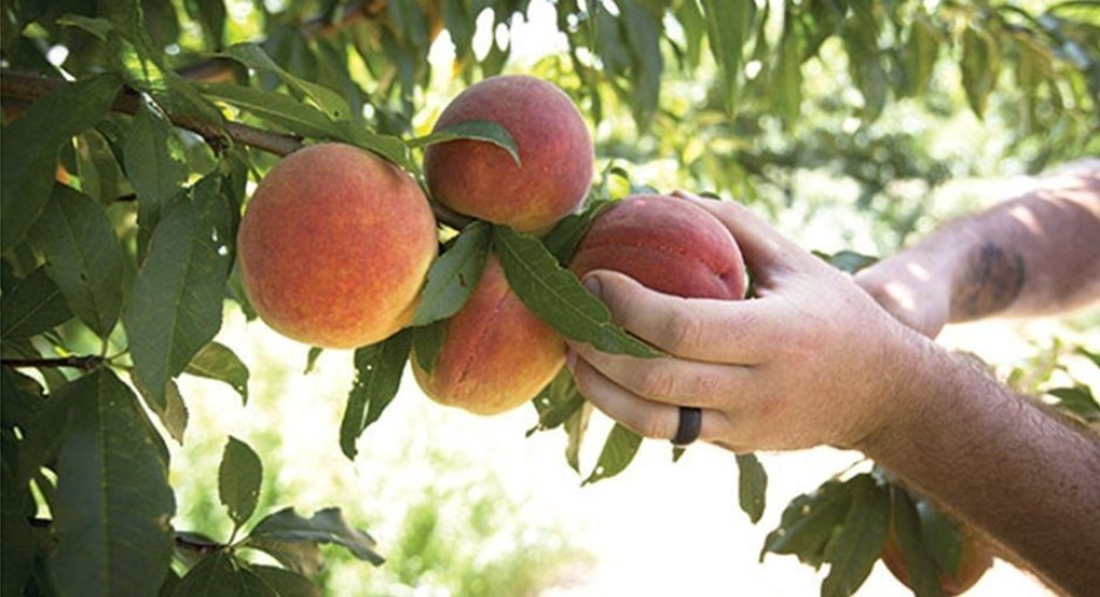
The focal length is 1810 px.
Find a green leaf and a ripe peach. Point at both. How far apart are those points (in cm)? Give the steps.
Green leaf: at (179, 287), depth ≈ 67.6 cm
Ripe peach: at (337, 247), depth ≈ 70.7 cm
Offset in the image plane ≈ 5.8 cm
Depth offset = 70.7 − 67.6 = 3.1 cm
Total distance = √(offset in the image plane² + depth offset²) = √(5.8² + 3.1²) = 6.6 cm
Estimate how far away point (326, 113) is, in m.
0.731
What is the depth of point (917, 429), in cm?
85.6
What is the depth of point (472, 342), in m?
0.759
